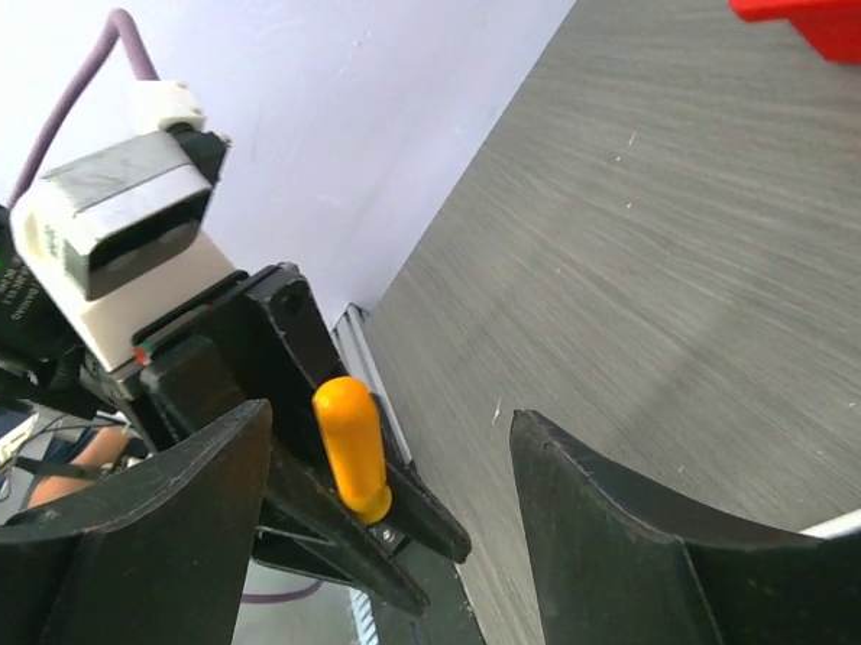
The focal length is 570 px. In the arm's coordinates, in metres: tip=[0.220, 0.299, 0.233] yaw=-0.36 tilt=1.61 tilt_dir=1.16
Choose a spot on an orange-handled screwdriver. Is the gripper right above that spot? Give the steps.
Orange-handled screwdriver: at (345, 405)
Where the gripper would land: (791, 596)
Offset right in the picture ≈ -0.006 m
Offset up in the picture ≈ 0.002 m
Picture right, in the arm's axes = (cos(yaw), sin(yaw)) = (cos(-0.36), sin(-0.36)) = (0.936, -0.352)
Picture up, in the arm's axes = (-sin(yaw), cos(yaw)) = (0.352, 0.936)
Move = offset right × picture right + offset up × picture up = -0.006 × (0.936, -0.352) + 0.002 × (0.352, 0.936) = (-0.005, 0.004) m
Goal = tip + move = (0.220, 0.299) + (-0.005, 0.004) = (0.215, 0.303) m
Distance to move = √((-0.005)² + 0.004²) = 0.006 m
Lined up (within 0.02 m)? 0.006 < 0.02, so yes
